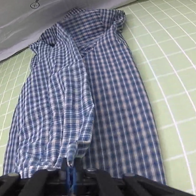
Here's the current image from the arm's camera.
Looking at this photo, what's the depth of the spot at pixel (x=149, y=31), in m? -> 0.386 m
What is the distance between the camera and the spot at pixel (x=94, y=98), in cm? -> 28.6 cm
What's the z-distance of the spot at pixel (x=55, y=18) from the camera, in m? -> 0.537 m
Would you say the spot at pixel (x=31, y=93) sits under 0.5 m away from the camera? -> yes
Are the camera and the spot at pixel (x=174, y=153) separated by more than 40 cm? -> no
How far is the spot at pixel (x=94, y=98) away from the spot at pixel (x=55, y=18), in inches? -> 15.4 in
